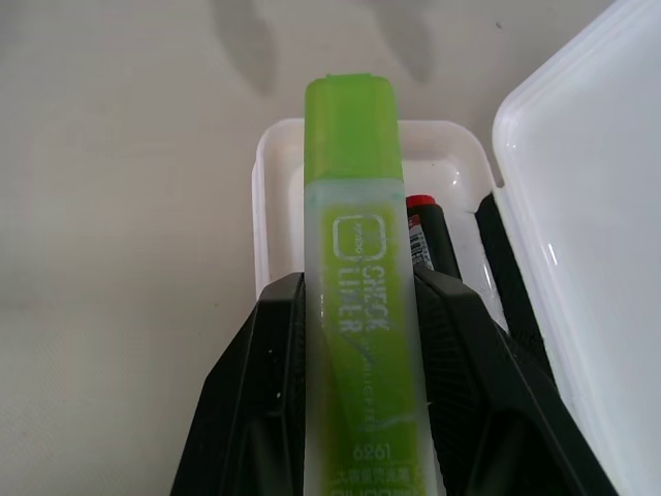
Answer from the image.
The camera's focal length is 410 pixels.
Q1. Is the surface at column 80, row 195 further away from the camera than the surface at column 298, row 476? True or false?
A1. true

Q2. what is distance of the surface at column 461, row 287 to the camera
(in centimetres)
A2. 7.9 centimeters

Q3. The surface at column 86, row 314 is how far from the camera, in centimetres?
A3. 12.8 centimeters

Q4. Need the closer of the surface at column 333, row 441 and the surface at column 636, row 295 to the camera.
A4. the surface at column 333, row 441

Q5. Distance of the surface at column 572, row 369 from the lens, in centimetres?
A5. 12.4 centimeters

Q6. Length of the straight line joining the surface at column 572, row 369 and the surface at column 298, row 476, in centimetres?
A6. 9.8 centimeters

